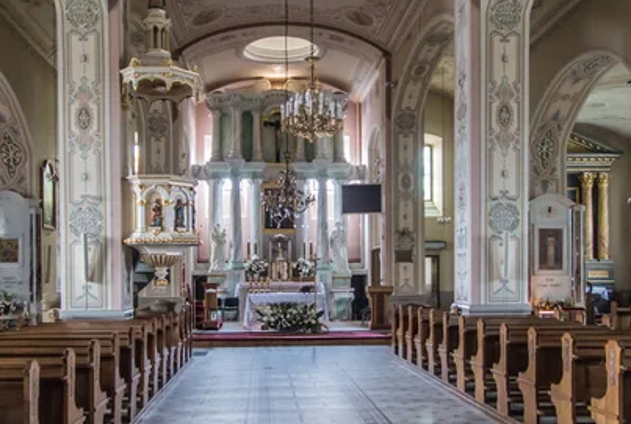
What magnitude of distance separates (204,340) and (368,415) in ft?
23.1

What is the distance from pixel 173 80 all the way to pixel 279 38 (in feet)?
33.1

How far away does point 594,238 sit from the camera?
20535 mm

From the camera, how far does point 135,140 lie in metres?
10.4

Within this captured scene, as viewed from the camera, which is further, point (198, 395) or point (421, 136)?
point (421, 136)

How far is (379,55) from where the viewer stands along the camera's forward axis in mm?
16052

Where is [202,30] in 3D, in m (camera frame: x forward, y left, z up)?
(15.32, 2.33, 3.75)

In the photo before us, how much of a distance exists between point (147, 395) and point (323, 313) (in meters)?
8.26

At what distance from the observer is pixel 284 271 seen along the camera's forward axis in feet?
59.7

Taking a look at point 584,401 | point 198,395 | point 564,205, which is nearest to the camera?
point 584,401

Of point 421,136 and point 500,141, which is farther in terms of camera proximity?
point 421,136

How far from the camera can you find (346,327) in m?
16.1

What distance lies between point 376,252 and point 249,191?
4534mm

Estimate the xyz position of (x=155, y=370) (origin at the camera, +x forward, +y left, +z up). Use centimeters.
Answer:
(778, 167, -165)

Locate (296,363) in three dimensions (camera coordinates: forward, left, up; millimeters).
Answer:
(10420, 263, -2108)

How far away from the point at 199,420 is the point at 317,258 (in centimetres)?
1259

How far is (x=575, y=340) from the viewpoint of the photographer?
19.0 feet

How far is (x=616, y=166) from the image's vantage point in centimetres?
2092

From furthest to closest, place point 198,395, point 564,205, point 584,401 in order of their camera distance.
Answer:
1. point 564,205
2. point 198,395
3. point 584,401

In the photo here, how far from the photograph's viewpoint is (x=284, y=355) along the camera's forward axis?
37.3 feet

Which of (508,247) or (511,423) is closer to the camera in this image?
(511,423)

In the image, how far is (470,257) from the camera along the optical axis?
8.74 meters

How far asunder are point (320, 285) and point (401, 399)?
9360mm
